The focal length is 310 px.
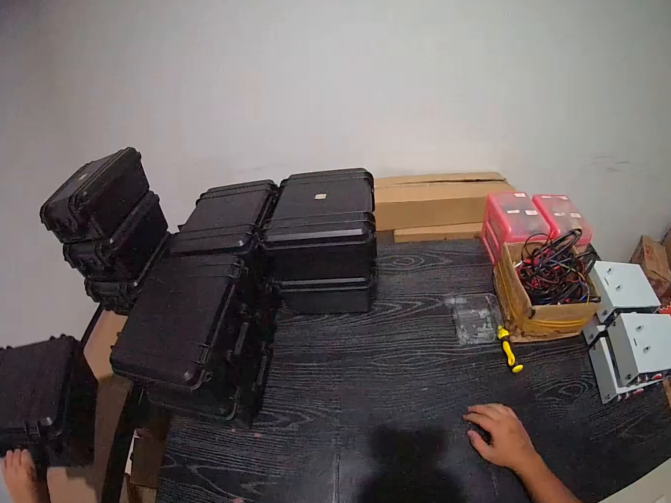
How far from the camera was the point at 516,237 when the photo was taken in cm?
63.1

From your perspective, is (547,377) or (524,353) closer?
(547,377)

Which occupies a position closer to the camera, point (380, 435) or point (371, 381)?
point (380, 435)

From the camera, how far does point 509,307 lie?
22.72 inches

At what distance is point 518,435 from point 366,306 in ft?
1.421

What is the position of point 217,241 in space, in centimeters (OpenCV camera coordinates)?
(-24.6, -2.1, 60.4)

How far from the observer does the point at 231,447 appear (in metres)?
0.487

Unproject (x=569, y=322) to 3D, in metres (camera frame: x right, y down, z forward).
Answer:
(0.510, 0.156, 0.512)

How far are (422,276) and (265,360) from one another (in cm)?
44.0

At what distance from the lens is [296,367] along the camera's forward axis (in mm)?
620

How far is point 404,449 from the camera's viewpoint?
468 millimetres

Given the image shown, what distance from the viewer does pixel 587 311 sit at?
48.9 cm

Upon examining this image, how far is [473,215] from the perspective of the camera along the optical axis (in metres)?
1.025

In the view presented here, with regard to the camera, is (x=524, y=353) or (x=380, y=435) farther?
(x=524, y=353)

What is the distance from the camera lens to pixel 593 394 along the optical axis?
16.62 inches

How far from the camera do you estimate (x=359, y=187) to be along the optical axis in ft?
2.159

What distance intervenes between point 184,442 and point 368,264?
55.3 cm

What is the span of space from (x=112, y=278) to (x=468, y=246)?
955mm

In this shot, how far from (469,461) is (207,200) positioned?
2.730 feet

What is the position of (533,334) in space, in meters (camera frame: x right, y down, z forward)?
(0.428, 0.181, 0.546)

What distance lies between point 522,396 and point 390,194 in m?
0.778
